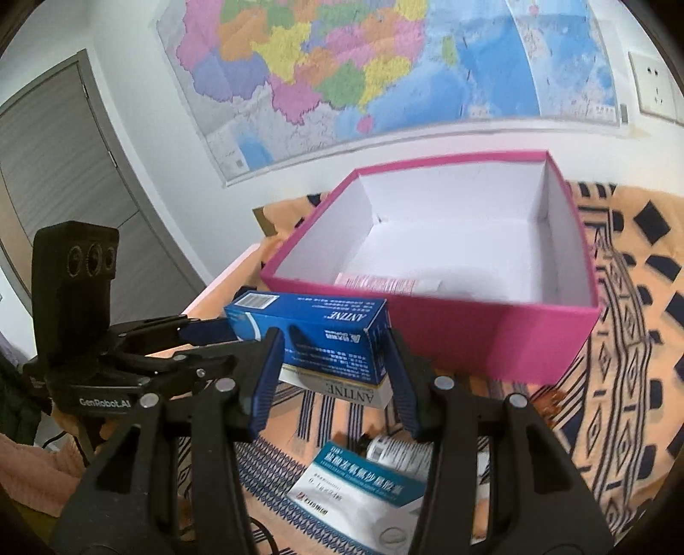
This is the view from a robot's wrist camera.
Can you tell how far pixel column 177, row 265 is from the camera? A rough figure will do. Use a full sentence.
Along the camera's viewing axis, pixel column 177, row 265 is 129cm out.

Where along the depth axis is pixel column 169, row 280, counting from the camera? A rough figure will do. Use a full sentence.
As far as I can tell, pixel column 169, row 280 is 126cm from the camera.

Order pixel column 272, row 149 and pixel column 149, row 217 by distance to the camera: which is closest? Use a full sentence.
Out of pixel column 272, row 149 and pixel column 149, row 217, closest to the camera is pixel column 272, row 149.

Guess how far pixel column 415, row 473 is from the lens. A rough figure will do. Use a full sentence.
Measured from the camera, pixel column 415, row 473 is 14cm away.

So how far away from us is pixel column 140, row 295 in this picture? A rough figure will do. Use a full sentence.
Looking through the camera, pixel column 140, row 295 is about 112cm away.

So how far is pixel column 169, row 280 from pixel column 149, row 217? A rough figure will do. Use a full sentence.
Between pixel column 169, row 280 and pixel column 149, row 217, the distance is 37cm.

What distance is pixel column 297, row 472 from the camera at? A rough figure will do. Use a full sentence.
The photo places pixel column 297, row 472 at a depth of 18cm.

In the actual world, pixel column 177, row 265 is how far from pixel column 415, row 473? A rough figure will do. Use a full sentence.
Between pixel column 177, row 265 and pixel column 415, row 473, the distance is 149cm.

